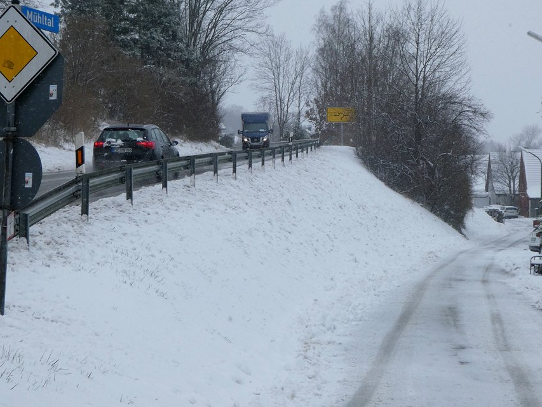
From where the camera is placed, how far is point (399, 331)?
1111 cm

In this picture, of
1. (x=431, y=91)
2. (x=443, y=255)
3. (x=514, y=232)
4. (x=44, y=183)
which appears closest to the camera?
(x=44, y=183)

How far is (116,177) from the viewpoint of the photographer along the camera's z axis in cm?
1300

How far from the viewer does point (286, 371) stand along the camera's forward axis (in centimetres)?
847

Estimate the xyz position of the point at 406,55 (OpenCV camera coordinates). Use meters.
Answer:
(10.70, -11.68, 46.88)

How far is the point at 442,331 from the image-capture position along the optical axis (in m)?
11.0

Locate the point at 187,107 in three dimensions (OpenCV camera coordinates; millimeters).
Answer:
(-6644, -7639, 47707)

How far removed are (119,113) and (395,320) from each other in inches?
1299

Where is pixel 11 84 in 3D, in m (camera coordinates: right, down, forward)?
(-2.70, -1.23, 6.32)

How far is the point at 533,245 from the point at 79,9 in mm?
35093

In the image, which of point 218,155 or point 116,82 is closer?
point 218,155

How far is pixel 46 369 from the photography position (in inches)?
232

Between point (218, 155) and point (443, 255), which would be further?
point (443, 255)

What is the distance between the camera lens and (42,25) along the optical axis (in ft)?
23.9

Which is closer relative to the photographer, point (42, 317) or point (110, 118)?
point (42, 317)

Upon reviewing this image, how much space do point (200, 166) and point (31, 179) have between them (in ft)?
40.6

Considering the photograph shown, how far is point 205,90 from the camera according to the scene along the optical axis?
174 feet

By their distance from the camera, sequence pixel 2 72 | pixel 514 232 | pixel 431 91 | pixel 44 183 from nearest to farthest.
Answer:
pixel 2 72, pixel 44 183, pixel 431 91, pixel 514 232

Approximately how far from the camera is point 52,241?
9.48 metres

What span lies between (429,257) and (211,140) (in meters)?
29.7

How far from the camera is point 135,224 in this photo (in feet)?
39.0

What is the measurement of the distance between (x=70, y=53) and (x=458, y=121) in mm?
28293

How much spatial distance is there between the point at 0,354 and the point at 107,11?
43.1 metres
